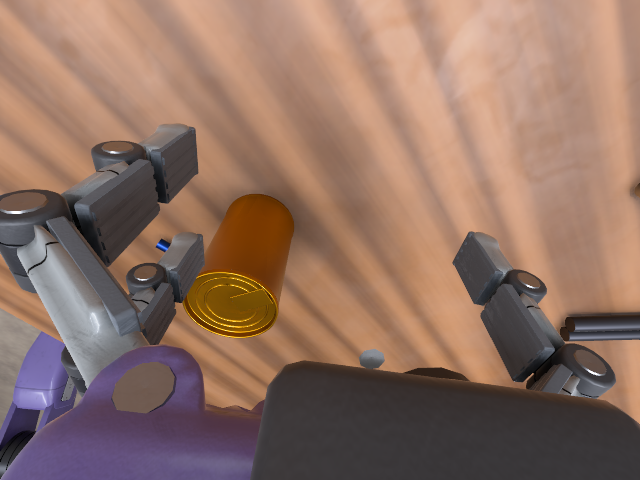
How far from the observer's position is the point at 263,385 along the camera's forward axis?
439mm

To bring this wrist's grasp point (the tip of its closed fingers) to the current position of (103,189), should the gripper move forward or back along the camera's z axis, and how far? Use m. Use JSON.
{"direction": "back", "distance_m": 0.072}

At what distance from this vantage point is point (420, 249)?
11.49 inches

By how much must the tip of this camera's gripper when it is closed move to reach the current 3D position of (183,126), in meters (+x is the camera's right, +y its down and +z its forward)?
(-0.060, -0.038, -0.031)

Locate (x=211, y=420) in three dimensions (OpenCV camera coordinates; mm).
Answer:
(-14, 24, 41)

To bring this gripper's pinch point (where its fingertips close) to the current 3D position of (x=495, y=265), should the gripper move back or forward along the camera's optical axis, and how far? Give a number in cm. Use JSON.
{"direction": "back", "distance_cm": 2.3}

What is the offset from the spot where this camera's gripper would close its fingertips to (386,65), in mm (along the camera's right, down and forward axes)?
(37, -108, 52)

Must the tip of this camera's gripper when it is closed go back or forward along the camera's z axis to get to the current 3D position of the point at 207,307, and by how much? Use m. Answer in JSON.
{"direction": "forward", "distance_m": 0.052}

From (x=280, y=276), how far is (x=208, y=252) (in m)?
0.051

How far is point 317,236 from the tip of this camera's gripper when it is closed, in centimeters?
13.4

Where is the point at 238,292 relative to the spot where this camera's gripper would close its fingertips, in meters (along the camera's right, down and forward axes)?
(-0.058, 0.040, 0.044)

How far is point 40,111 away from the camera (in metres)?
0.232

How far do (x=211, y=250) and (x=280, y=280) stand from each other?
5.0cm

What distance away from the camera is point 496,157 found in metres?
0.239

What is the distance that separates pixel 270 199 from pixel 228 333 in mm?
111

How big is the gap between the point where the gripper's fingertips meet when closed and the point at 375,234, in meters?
0.137

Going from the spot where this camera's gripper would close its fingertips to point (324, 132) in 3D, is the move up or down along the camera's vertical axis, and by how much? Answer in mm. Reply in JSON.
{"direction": "up", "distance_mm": 73}

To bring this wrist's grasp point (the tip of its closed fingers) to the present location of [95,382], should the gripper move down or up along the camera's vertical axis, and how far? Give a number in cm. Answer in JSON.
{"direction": "down", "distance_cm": 2.6}

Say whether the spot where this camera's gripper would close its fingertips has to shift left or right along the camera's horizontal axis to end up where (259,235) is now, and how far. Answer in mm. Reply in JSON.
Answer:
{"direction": "left", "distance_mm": 49}

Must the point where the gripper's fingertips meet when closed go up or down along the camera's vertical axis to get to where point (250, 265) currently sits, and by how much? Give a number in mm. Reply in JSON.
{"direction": "down", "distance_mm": 23}
